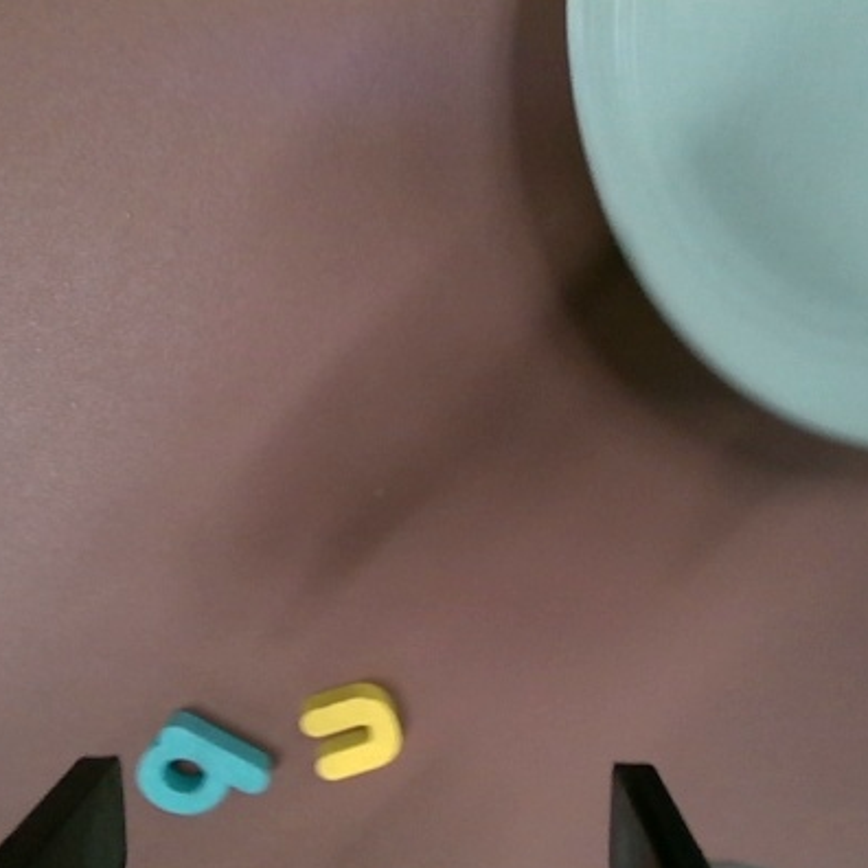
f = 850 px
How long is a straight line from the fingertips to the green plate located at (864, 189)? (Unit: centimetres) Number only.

18.1

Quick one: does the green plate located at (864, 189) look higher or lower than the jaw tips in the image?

higher

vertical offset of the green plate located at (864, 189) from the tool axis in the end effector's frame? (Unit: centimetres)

12.4 up

